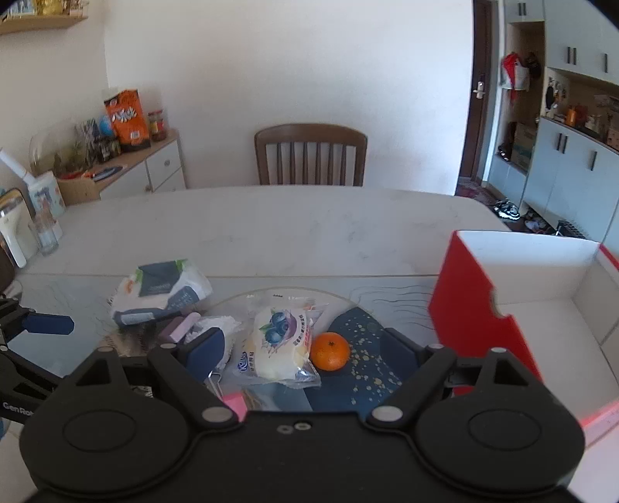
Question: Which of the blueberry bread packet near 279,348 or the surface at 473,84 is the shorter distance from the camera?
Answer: blueberry bread packet near 279,348

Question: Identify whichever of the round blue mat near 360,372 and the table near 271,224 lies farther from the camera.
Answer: table

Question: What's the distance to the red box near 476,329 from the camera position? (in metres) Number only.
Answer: 0.208

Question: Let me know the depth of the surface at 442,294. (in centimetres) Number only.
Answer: 28.1

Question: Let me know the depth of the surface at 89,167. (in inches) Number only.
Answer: 32.9

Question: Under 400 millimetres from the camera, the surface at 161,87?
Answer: no

